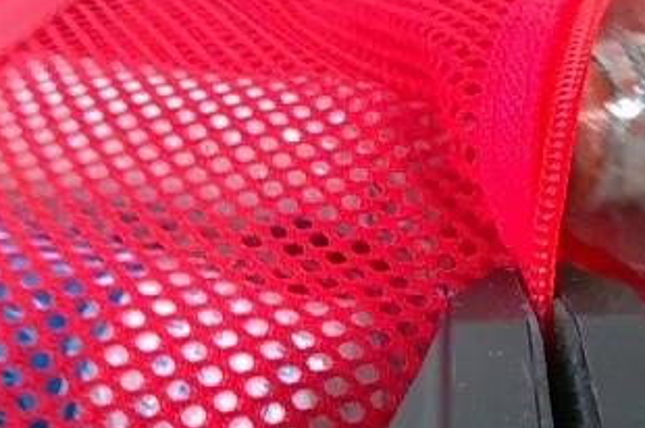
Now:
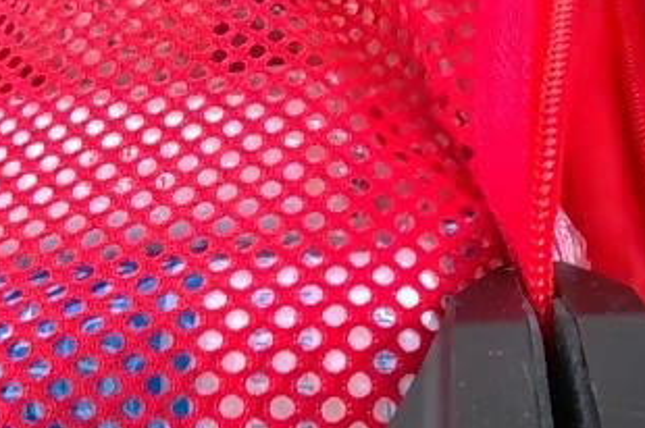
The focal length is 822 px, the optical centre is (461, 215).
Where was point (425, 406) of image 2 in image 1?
on the gripper
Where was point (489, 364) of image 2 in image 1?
on the gripper
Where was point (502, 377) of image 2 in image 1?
on the gripper
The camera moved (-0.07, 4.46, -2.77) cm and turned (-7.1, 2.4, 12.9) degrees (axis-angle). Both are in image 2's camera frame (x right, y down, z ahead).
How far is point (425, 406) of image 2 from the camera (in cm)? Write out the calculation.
Match in image 1: it moves with the camera, so can't triangulate
Estimated depth ≈ 6.8 cm
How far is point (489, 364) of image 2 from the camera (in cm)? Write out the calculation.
Match in image 1: it moves with the camera, so can't triangulate
Estimated depth ≈ 7.0 cm
